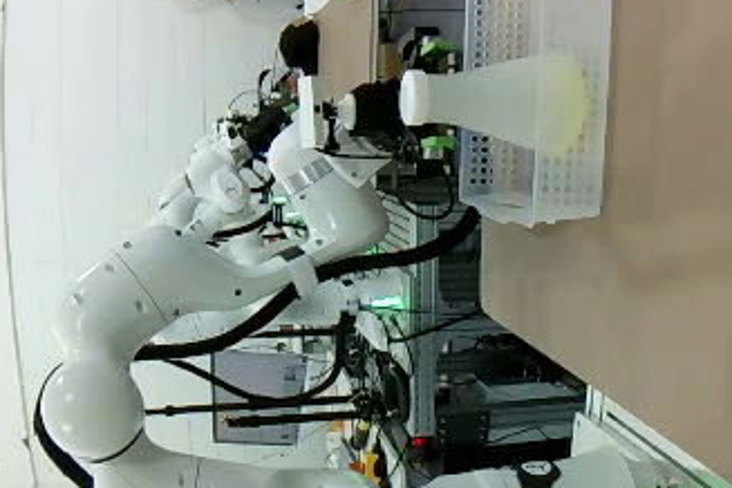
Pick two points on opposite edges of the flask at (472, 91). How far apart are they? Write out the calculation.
Physical size ≈ 17.7 cm
Opposite edges: (404, 80), (589, 111)
Apparent size = √((589 - 404)² + (111 - 80)²) = 188 px
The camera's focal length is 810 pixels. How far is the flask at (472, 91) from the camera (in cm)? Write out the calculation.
Depth = focal length × physical size / apparent size = 810 × 17.7 / 188 = 76.3 cm
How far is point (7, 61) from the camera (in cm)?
347.4
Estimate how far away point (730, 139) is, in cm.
54.8
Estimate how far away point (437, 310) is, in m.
2.029
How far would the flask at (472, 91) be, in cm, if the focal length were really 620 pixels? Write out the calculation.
Depth = focal length × physical size / apparent size = 620 × 17.7 / 188 = 58.4 cm
